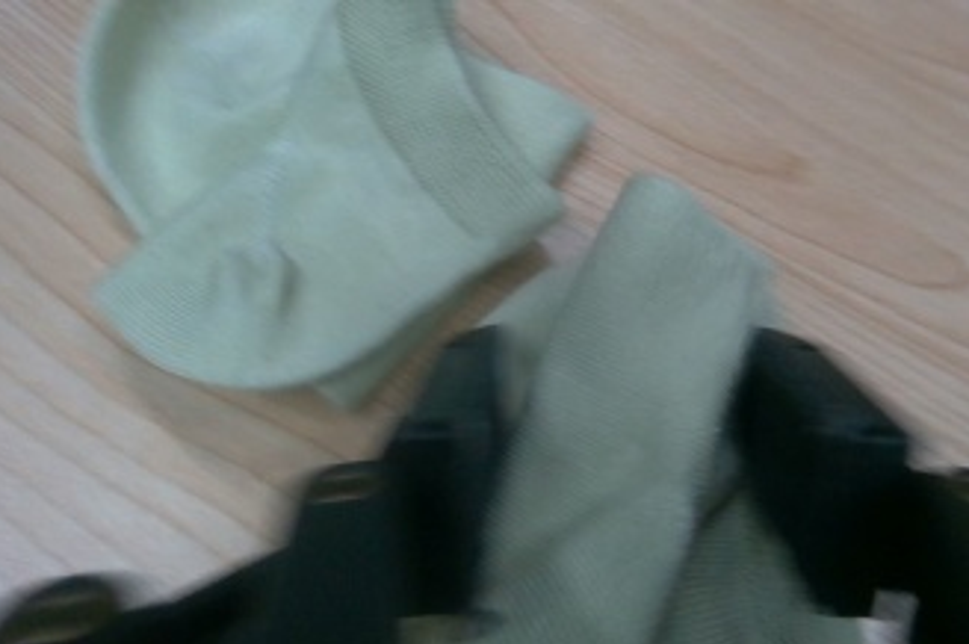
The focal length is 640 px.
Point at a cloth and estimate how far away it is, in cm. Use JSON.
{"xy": [329, 158], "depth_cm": 11.3}
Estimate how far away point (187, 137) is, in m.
0.12
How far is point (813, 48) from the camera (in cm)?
15.9
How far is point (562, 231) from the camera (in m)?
0.13
